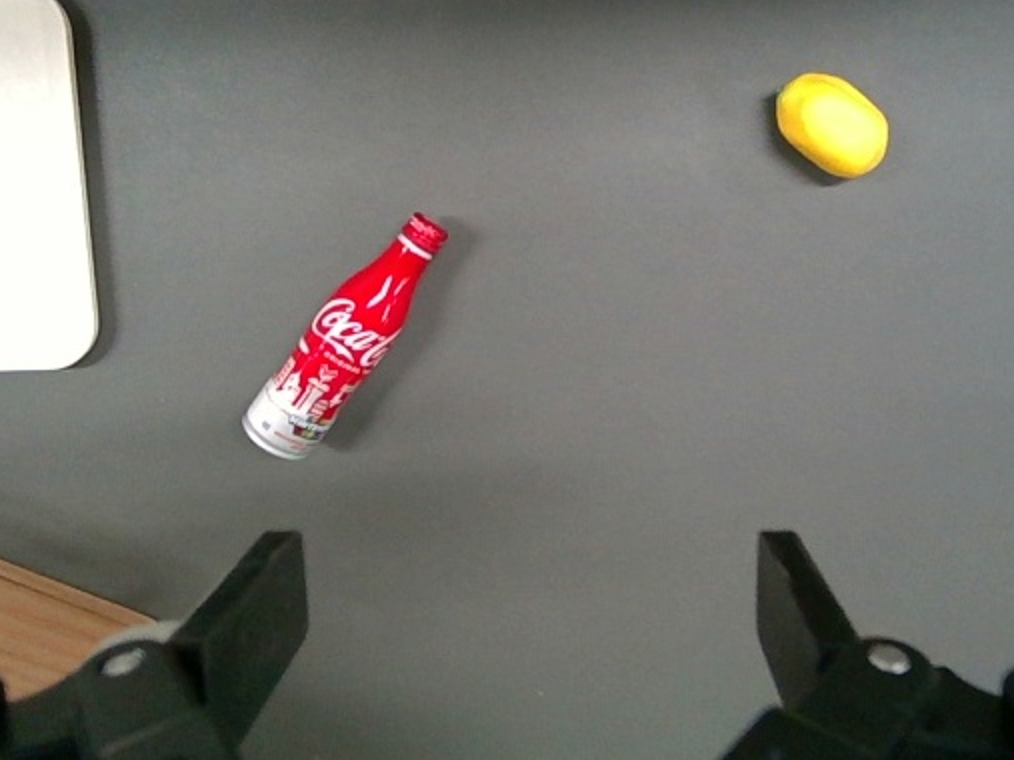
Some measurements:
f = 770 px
(1) Coming at the yellow lemon from the same side as the red soda bottle at (347, 333): is that the left or right in the camera image?
(a) left
(b) right
Solution: (a) left
(2) If the red soda bottle at (347, 333) were nudged slightly to the right from the camera's view, would the red soda bottle at (347, 333) and the yellow lemon end up further apart or closer together?
(a) closer together
(b) further apart
Solution: (a) closer together
(3) If you index the photo as a matrix with rows counted from the top, does the yellow lemon sit in a later row than the red soda bottle at (347, 333)?
(a) yes
(b) no
Solution: (b) no
(4) Where should a text box go to avoid covering the cabinet at (3, 611), left or right?
(a) right
(b) left
Solution: (a) right
(5) If this photo were printed on thin paper and viewed from the front, which side would the cabinet at (3, 611) be on, right or left?
(a) right
(b) left
Solution: (b) left
(6) Cutting away the image from the top down, is the red soda bottle at (347, 333) gone before the yellow lemon?
(a) no
(b) yes
Solution: (a) no
